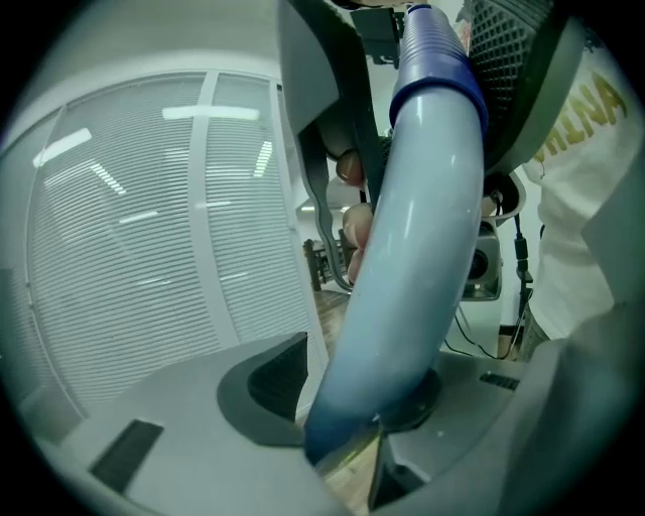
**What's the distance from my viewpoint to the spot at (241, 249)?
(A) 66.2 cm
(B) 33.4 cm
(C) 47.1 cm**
A

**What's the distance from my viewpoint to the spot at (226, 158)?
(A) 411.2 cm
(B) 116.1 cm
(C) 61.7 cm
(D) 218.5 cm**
C

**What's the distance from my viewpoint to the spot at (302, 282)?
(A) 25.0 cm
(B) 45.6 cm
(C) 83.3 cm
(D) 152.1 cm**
C

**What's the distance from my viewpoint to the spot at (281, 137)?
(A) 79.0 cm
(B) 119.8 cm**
A

